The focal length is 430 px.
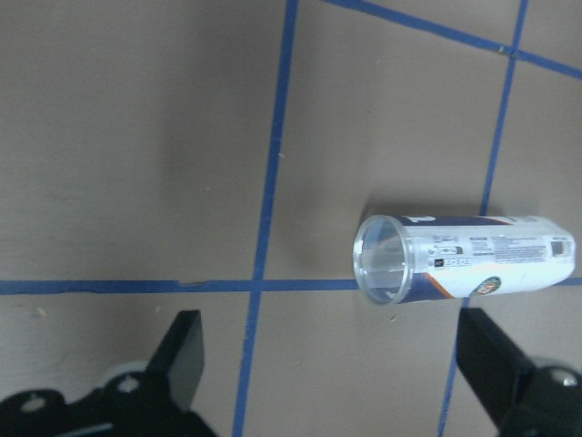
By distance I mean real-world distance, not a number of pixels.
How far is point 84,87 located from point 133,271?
131 millimetres

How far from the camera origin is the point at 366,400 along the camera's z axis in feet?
1.38

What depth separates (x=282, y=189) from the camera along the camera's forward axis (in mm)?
349

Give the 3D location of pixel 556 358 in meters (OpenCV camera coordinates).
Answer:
(0.330, 0.180, 0.540)

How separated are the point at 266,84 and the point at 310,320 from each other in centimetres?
20.5

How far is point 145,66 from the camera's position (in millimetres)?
293

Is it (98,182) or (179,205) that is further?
(179,205)

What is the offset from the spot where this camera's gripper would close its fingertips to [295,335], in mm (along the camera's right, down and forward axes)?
(-14, 66, 217)

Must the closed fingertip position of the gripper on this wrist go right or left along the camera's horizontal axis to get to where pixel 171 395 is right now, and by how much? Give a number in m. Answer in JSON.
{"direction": "left", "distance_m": 0.044}

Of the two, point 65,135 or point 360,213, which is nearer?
point 65,135

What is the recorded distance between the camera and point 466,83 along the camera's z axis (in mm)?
407

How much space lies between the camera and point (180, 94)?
1.000 ft

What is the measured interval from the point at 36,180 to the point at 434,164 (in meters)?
0.33

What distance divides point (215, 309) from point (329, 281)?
0.342ft

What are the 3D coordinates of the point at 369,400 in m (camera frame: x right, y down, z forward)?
(0.071, 0.182, 0.423)

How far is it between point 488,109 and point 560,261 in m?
0.16

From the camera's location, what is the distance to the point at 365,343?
409mm

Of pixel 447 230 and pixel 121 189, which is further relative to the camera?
pixel 447 230

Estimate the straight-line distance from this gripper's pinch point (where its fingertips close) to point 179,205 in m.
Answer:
0.19

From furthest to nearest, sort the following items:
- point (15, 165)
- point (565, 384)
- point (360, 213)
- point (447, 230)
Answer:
point (360, 213)
point (447, 230)
point (15, 165)
point (565, 384)

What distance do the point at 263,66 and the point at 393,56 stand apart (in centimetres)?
12.0

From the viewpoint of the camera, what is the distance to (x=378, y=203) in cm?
39.0

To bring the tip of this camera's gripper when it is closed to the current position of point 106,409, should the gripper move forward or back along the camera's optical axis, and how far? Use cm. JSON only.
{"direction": "back", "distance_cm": 6.7}

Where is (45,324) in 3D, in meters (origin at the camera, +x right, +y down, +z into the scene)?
(-0.175, 0.074, 0.294)

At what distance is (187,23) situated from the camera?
0.30 meters

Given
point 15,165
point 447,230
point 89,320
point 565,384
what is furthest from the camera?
point 447,230

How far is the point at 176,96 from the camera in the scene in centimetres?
30.4
